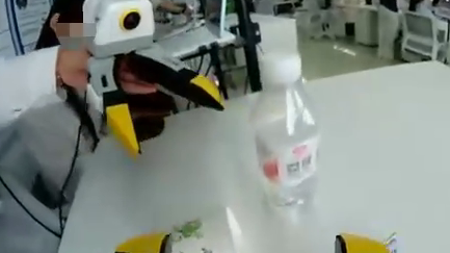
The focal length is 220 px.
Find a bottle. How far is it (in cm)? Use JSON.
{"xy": [283, 119], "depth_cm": 16.5}
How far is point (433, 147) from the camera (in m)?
0.27
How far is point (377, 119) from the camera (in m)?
0.36
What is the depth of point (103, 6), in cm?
16.0
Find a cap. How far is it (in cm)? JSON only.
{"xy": [281, 67], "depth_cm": 14.8}
